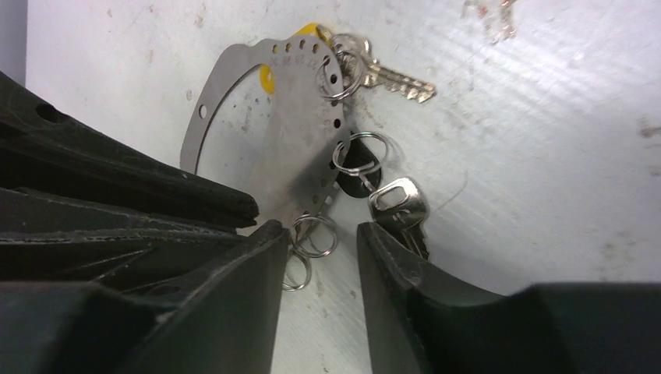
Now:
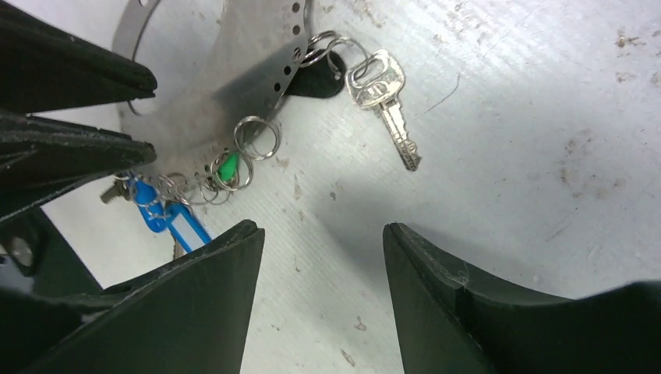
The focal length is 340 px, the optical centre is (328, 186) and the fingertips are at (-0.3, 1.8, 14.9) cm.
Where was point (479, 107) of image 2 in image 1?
[491, 205]
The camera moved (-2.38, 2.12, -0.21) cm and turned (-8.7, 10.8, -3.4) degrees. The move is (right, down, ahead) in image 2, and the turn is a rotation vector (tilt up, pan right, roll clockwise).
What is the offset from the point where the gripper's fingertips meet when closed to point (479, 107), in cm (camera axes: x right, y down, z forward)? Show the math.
In image 1: (491, 205)
Lens distortion: small
With the camera's turn undone = (491, 205) rotated by (8.7, -10.8, 3.4) degrees = (418, 161)
Disparity in x = 418 − 479 = -61 px
Pixels from centre = 418 − 328 = 90 px
Depth = (focal length × move right − pixels from centre × move ahead) / disparity = (340 × (-2.38) − 90 × (-0.21)) / (-61) = (-809.2 − (-18.9)) / (-61) = -790.3 / (-61) = 13.0 cm
Right of the camera = (x − centre x) × depth / focal length = (479 − 328) × 13.0 / 340 = 5.8 cm
Down from the camera = (y − centre y) × depth / focal length = (107 − 186) × 13.0 / 340 = -3.0 cm
From the fingertips = (right, down, depth) − fingertips = (5.8, -3.0, 13.0) − (-0.3, 1.8, 14.9) = (6.1, -4.8, -1.9) cm
Would the fingertips close on that exact spot? no
